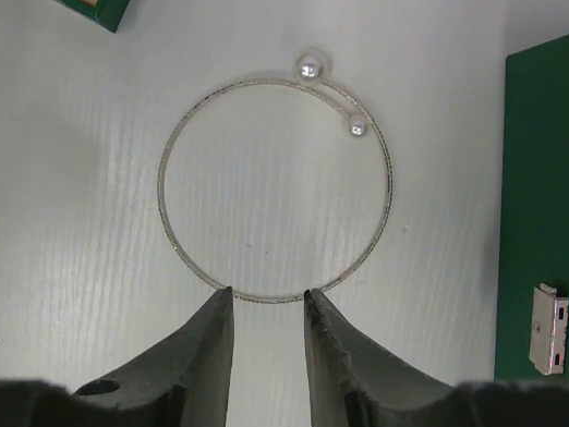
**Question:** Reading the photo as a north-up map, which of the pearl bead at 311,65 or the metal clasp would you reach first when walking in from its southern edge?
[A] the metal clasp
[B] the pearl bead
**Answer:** A

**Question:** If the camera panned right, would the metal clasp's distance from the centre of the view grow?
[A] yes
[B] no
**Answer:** B

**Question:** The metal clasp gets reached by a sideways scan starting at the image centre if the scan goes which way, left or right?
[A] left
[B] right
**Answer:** B

